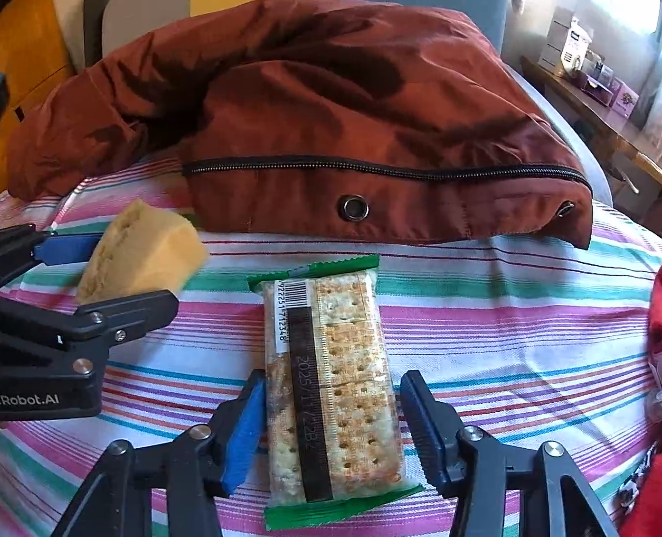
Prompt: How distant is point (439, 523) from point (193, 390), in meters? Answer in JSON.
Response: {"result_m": 0.125}

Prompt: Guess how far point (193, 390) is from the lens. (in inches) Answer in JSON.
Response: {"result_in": 4.5}

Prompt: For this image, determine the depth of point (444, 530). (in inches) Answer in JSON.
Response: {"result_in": 3.1}

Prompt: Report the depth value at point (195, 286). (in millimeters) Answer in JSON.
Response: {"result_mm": 144}

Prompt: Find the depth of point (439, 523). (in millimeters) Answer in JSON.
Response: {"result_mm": 81}

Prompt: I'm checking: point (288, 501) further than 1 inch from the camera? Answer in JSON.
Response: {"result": true}

